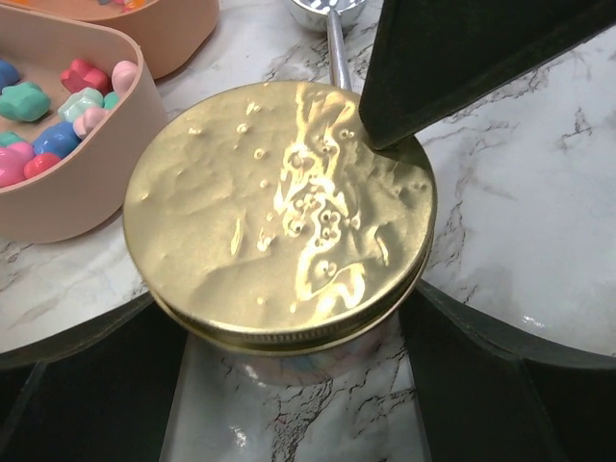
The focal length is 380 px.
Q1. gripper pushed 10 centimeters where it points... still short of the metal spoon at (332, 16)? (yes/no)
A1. yes

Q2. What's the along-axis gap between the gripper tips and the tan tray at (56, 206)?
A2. 2.0 centimeters

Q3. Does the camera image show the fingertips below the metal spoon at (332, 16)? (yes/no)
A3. yes

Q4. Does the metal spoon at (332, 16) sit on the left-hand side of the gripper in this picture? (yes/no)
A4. no

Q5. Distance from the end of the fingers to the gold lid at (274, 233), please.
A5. 6.1 centimeters

